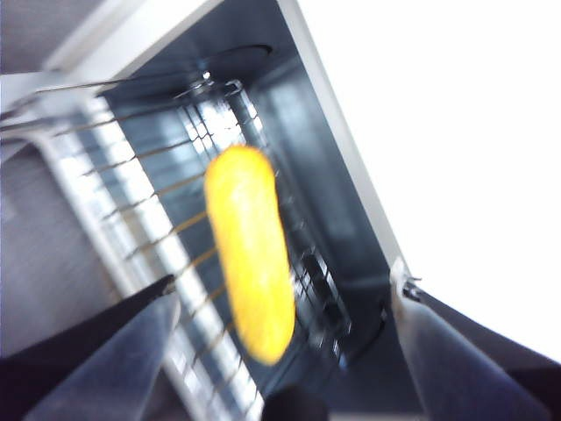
How far forward of the tool tip is the corn near [250, 253], along the tool axis? Give it in centimetres. Round it. Don't use digits.
Nine centimetres
Do I correct left or right to get aligned with the corn near [250, 253]?
Left
